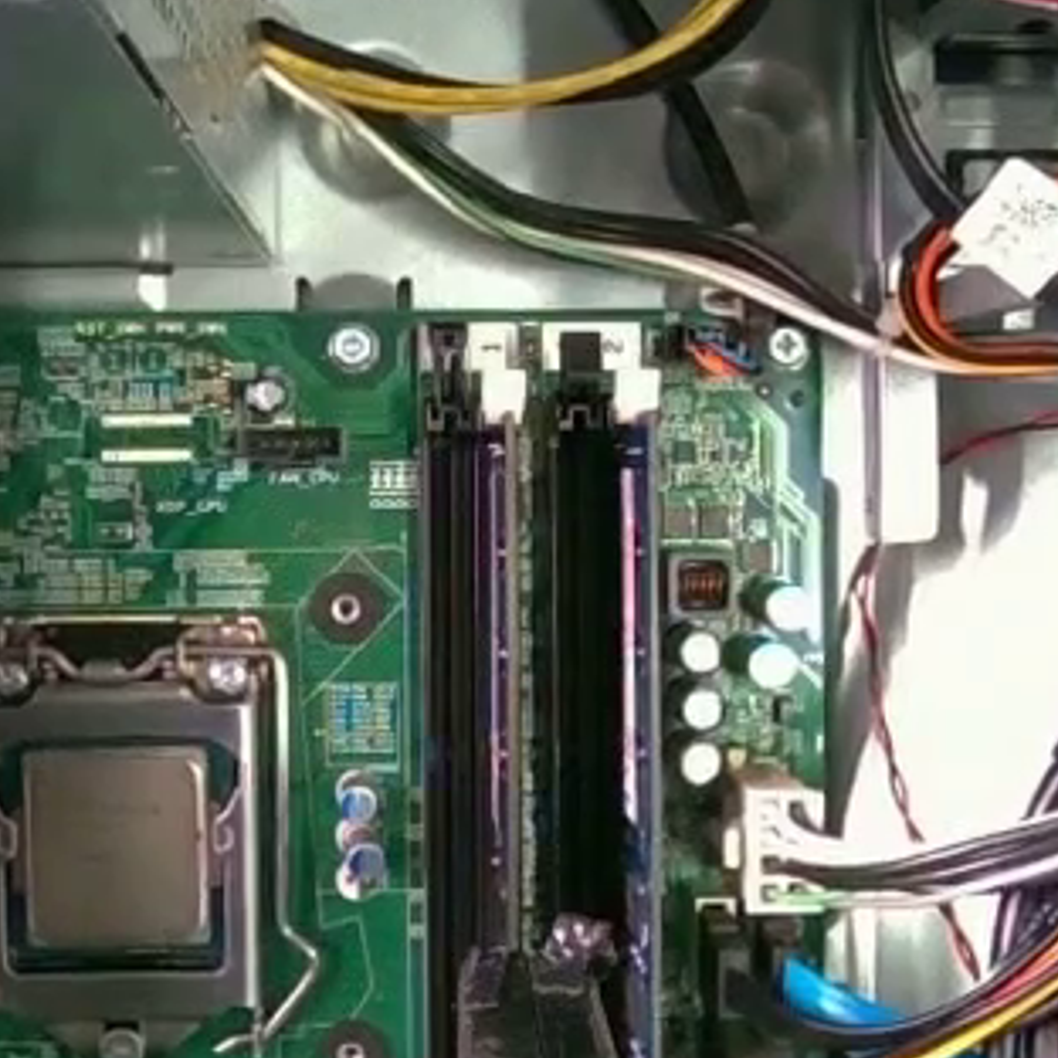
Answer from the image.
> Work out how far the square processor socket at (116,818) is from the camera's viewpoint. Answer in centimetres. Just the number.
21.8
> Work out how far the motherboard is from the camera's viewpoint. Answer in centimetres. Just the number.
21.8
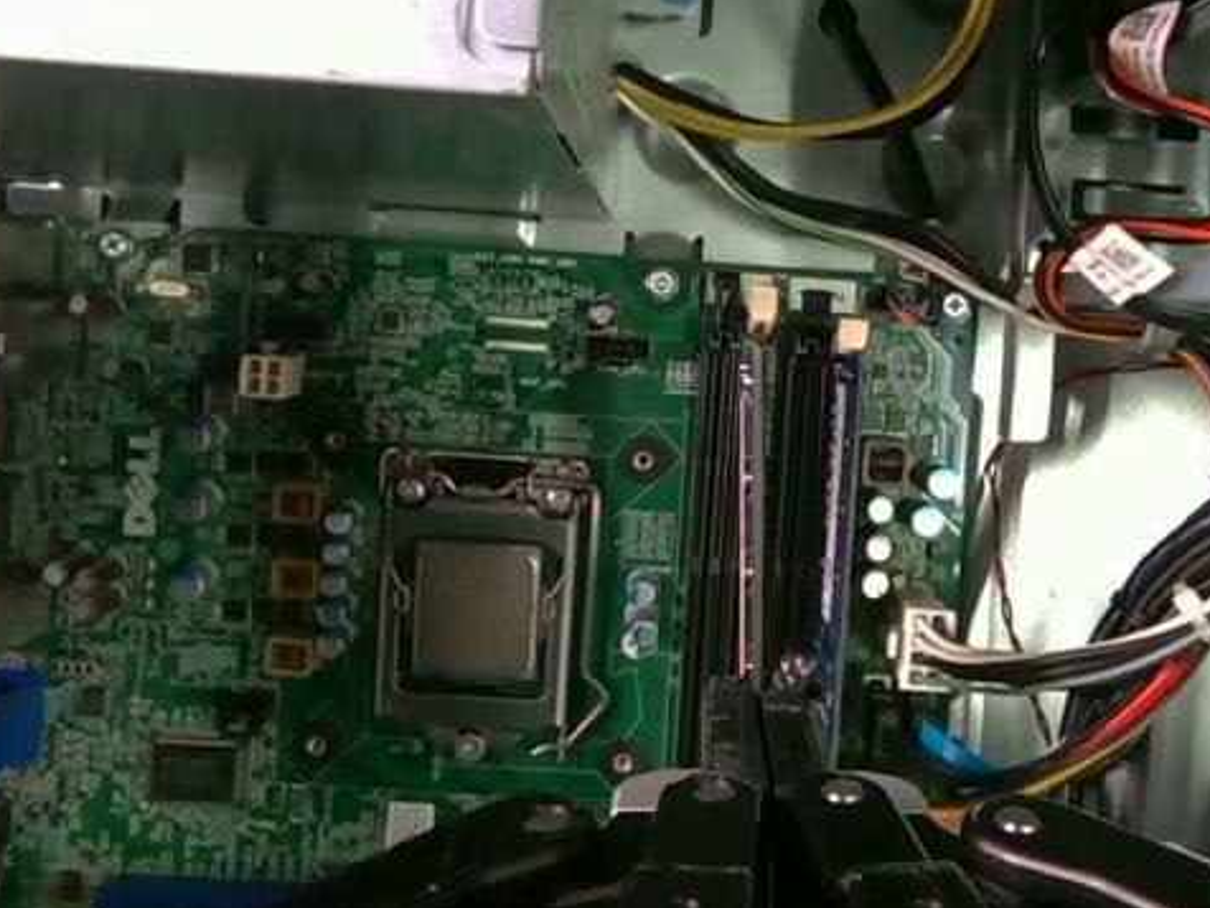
> Work out how far the motherboard at (397,535) is from the camera's viewpoint. Answer in centimetres. Just the number.
24.1
> Work out how far the CPU socket is from the camera's viewpoint. Answer in centimetres. Just the number.
24.0
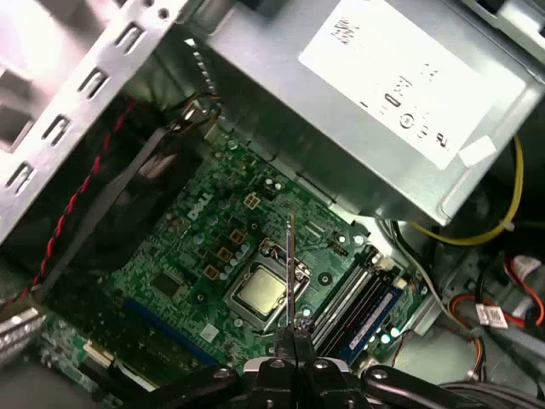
> Work out how far the square metallic processor at (264,289) is from the camera's viewpoint. Answer in centimetres. Just the number.
28.1
> Work out how far the motherboard at (196,302) is from the camera's viewpoint. Answer in centimetres. Just the number.
28.4
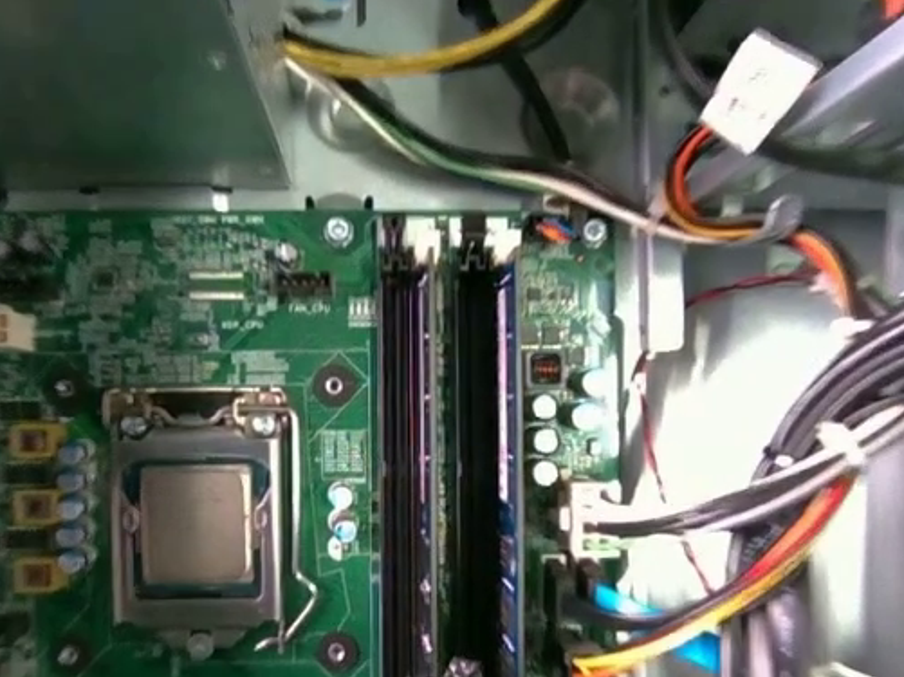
> Work out how far the square processor socket at (197,533) is from the camera's viewpoint. Answer in centimetres. Just the number.
19.6
> Work out how far the motherboard at (96,421) is from the camera's viewpoint. Answer in centimetres. Just the number.
20.0
